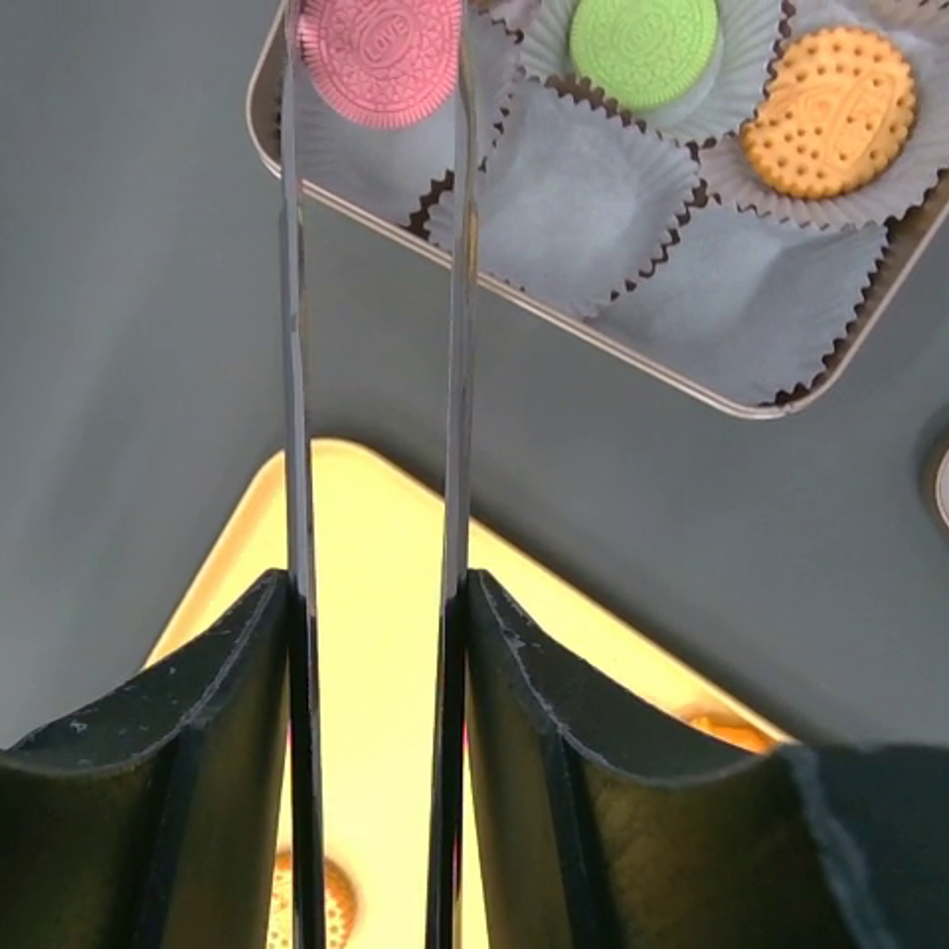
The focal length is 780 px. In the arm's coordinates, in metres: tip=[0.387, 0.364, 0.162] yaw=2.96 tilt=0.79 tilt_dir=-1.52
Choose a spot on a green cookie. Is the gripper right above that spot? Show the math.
Green cookie: pixel (643, 50)
Going straight down, the gripper lands at: (471, 495)
Offset right in the picture ≈ 0.053 m
Offset up in the picture ≈ 0.140 m
Picture right, in the arm's axes = (cos(yaw), sin(yaw)) = (cos(2.96), sin(2.96)) = (-0.984, 0.181)
Picture up, in the arm's axes = (-sin(yaw), cos(yaw)) = (-0.181, -0.984)
Move = offset right × picture right + offset up × picture up = 0.053 × (-0.984, 0.181) + 0.140 × (-0.181, -0.984) = (-0.077, -0.128) m
New position = tip + move = (0.387, 0.364) + (-0.077, -0.128) = (0.310, 0.236) m
Distance to move = √((-0.077)² + (-0.128)²) = 0.149 m
Lined up (within 0.02 m)? 0.149 ≥ 0.02, so no
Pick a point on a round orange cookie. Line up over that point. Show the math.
Round orange cookie: pixel (831, 123)
Going straight down, the gripper lands at: (471, 495)
Offset right in the picture ≈ 0.109 m
Offset up in the picture ≈ 0.118 m
Picture right, in the arm's axes = (cos(yaw), sin(yaw)) = (cos(2.96), sin(2.96)) = (-0.984, 0.181)
Picture up, in the arm's axes = (-sin(yaw), cos(yaw)) = (-0.181, -0.984)
Move = offset right × picture right + offset up × picture up = 0.109 × (-0.984, 0.181) + 0.118 × (-0.181, -0.984) = (-0.129, -0.096) m
New position = tip + move = (0.387, 0.364) + (-0.129, -0.096) = (0.258, 0.268) m
Distance to move = √((-0.129)² + (-0.096)²) = 0.161 m
Lined up to begin with (within 0.02 m)? 0.161 ≥ 0.02, so no
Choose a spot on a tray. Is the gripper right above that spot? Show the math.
Tray: pixel (380, 522)
Going straight down, the gripper lands at: (471, 495)
Offset right in the picture ≈ -0.034 m
Offset up in the picture ≈ -0.012 m
Picture right, in the arm's axes = (cos(yaw), sin(yaw)) = (cos(2.96), sin(2.96)) = (-0.984, 0.181)
Picture up, in the arm's axes = (-sin(yaw), cos(yaw)) = (-0.181, -0.984)
Move = offset right × picture right + offset up × picture up = -0.034 × (-0.984, 0.181) + (-0.012) × (-0.181, -0.984) = (0.036, 0.006) m
New position = tip + move = (0.387, 0.364) + (0.036, 0.006) = (0.423, 0.370) m
Distance to move = √(0.036² + 0.006²) = 0.036 m
Lined up (within 0.02 m)? 0.036 ≥ 0.02, so no
